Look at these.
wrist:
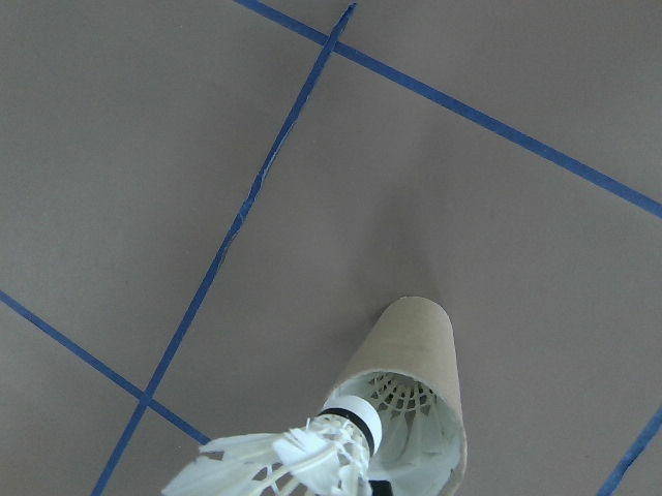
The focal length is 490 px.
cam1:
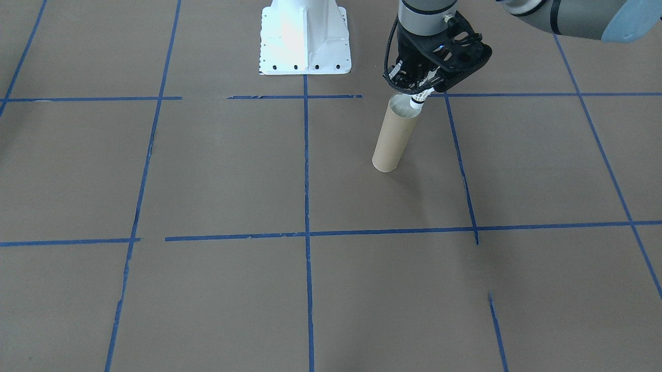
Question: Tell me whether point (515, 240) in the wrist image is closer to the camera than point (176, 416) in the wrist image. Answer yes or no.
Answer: Yes.

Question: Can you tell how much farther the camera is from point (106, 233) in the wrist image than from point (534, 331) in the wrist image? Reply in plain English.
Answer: 0.084 m farther.

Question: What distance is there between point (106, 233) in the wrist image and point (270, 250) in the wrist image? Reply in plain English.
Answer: It comes to 0.173 m.

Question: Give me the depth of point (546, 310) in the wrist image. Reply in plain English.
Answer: Approximately 0.401 m.

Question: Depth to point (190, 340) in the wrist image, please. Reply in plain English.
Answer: Roughly 0.474 m.

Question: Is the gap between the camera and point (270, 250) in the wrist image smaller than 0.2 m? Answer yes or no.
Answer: No.

